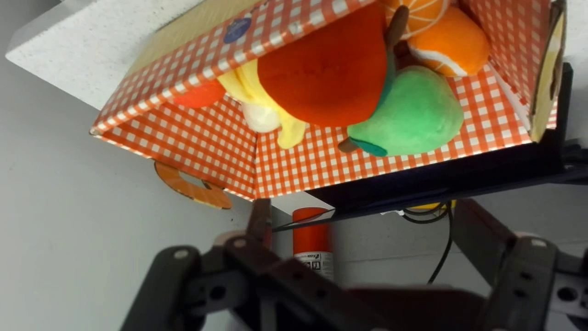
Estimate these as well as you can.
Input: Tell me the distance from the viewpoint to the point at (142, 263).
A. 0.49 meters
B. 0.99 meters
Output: A
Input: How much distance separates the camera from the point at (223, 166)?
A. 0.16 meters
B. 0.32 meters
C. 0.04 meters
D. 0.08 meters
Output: B
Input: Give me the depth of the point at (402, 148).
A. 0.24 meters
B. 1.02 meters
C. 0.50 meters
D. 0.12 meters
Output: A
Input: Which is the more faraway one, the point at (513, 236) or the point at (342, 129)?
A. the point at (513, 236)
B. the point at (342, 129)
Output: B
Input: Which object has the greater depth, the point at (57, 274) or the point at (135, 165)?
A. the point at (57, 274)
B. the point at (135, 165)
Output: B
